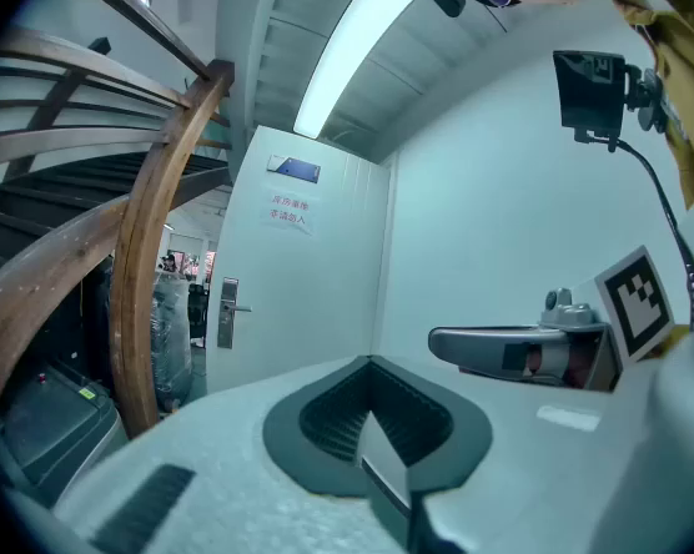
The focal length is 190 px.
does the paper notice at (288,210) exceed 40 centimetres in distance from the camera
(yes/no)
Yes
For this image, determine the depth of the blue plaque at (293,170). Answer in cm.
93.8 centimetres
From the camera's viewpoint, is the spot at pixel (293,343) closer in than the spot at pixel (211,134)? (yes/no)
Yes
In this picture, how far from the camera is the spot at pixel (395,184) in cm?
108.9 centimetres
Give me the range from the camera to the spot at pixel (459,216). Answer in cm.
69.3 centimetres
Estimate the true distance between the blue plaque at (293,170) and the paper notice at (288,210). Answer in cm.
23.9 centimetres
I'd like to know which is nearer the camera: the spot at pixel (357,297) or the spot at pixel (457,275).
The spot at pixel (457,275)
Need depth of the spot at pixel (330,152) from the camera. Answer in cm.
101.0 centimetres
